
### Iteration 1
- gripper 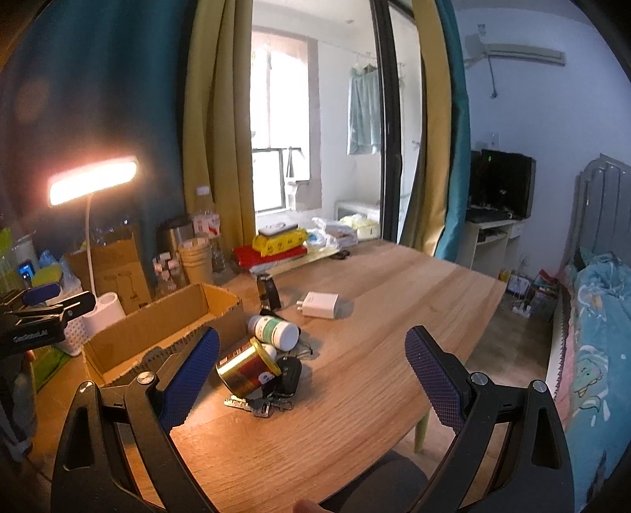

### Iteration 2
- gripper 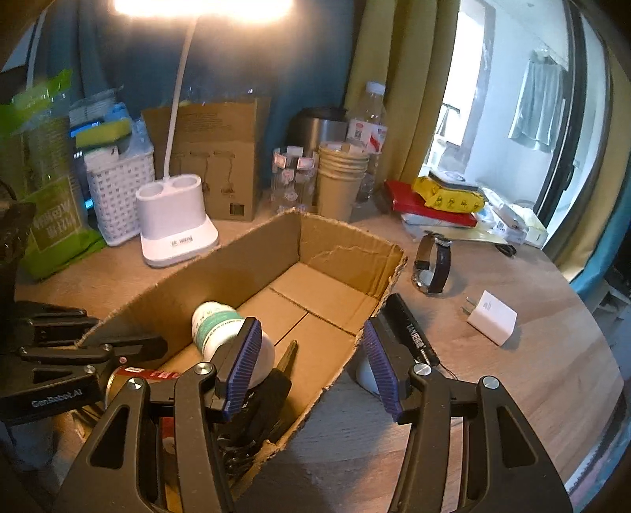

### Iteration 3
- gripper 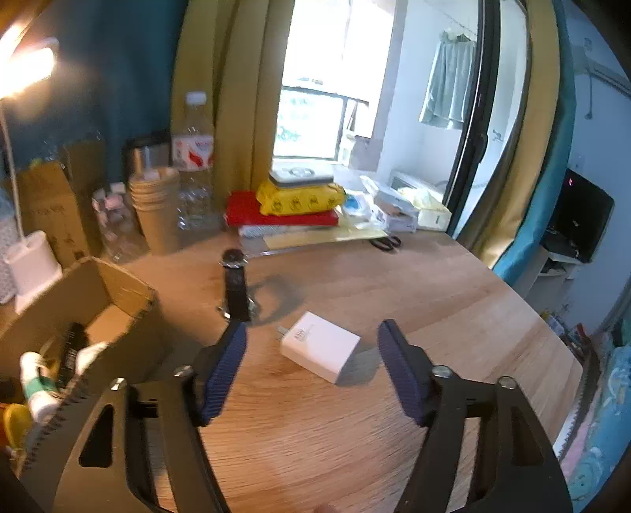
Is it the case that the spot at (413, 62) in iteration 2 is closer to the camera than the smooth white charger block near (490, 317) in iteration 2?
nope
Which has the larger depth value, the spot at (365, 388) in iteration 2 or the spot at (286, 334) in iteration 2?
The spot at (286, 334) in iteration 2 lies farther out.
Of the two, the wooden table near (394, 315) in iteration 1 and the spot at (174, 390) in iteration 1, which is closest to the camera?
The spot at (174, 390) in iteration 1, it seems.
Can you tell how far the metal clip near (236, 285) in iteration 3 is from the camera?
The metal clip near (236, 285) in iteration 3 sits about 214 mm away.
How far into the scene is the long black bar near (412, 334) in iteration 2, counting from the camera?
The depth is 198 mm.
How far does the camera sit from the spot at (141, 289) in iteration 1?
The spot at (141, 289) in iteration 1 sits about 402 mm away.
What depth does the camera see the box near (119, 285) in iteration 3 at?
I'd say 184 mm.
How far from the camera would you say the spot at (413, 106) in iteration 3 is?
It's about 1824 mm away.
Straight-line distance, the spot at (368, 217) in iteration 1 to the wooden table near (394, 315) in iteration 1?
~2002 mm
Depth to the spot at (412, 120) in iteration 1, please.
Somewhere near 1638 mm.
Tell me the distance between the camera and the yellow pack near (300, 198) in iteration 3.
Its depth is about 360 mm.
